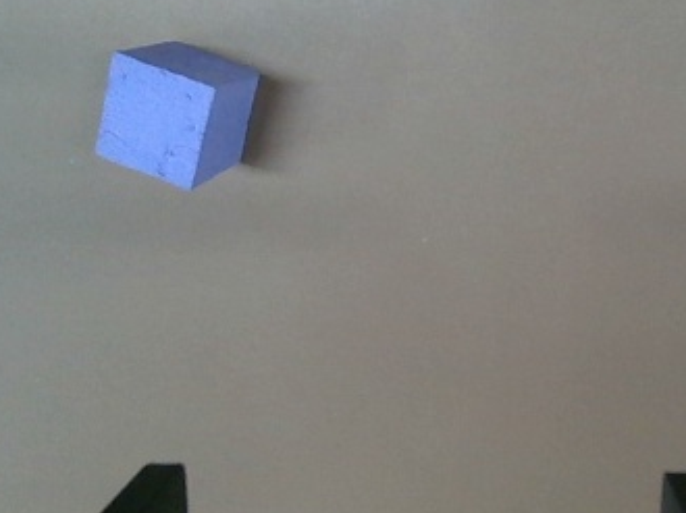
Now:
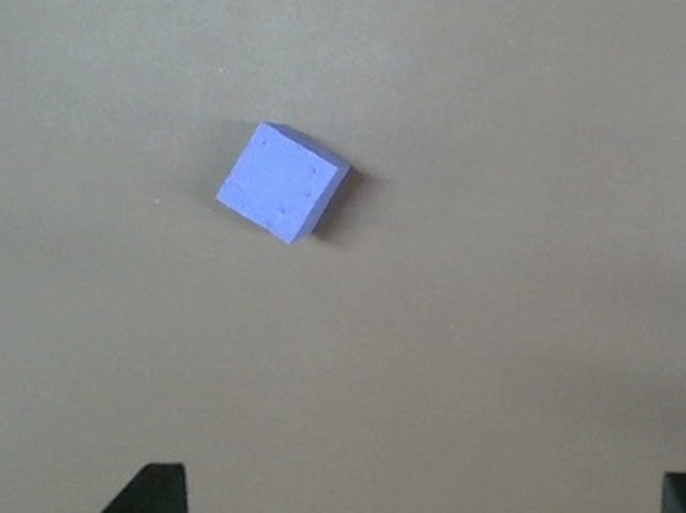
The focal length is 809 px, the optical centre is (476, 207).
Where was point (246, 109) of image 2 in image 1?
[127, 32]
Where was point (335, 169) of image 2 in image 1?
[219, 88]
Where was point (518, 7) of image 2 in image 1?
out of view
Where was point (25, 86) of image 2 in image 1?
out of view
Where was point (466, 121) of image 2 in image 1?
out of view
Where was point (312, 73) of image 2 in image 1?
out of view
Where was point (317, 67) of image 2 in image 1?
out of view
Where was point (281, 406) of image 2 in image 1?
[266, 358]
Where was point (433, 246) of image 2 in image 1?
[380, 149]
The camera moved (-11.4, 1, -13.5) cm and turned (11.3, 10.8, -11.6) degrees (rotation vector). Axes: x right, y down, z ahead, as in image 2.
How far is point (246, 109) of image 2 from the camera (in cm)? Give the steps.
Match in image 1: (127, 32)
Lens distortion: small
With the camera's turn undone = (127, 32) rotated by (-11.3, -10.8, 11.6) degrees = (-25, 98)
Shift in x = -25 − 246 = -271 px
Pixels from centre = -25 − 476 = -501 px
Depth = (focal length × move right − pixels from centre × move ahead) / shift = (809 × (-11.4) − (-501) × (-13.5)) / (-271) = (-9222.6 − 6763.5) / (-271) = -15986.1 / (-271) = 59.0 cm
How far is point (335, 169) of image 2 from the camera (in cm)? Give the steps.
Match in image 1: (219, 88)
Lens distortion: small
With the camera's turn undone = (219, 88) rotated by (-11.3, -10.8, 11.6) degrees = (60, 176)
Shift in x = 60 − 335 = -275 px
Pixels from centre = 60 − 476 = -416 px
Depth = (focal length × move right − pixels from centre × move ahead) / shift = (809 × (-11.4) − (-416) × (-13.5)) / (-275) = (-9222.6 − 5616) / (-275) = -14838.6 / (-275) = 54.0 cm
